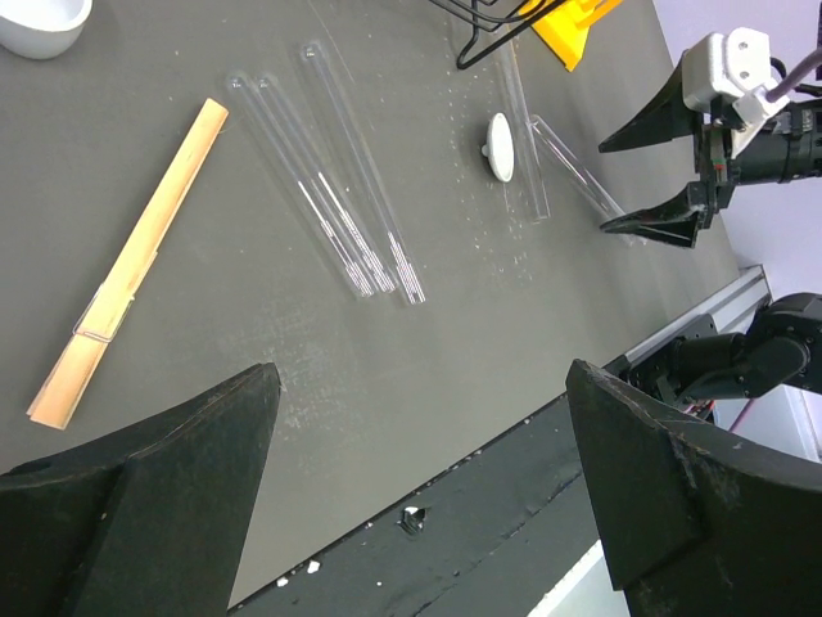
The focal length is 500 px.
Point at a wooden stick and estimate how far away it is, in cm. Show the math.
Location: (130, 270)
Endpoints: (43, 424), (224, 107)
Apparent span = sqrt((224 - 43)^2 + (424 - 107)^2) = 365 px
True span ≈ 17.7 cm
Depth = focal length * true span / apparent span = 500 * 17.7 / 365 = 24.2 cm
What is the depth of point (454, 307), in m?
0.356
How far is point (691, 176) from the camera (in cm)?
62.8
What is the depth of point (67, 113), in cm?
23.4
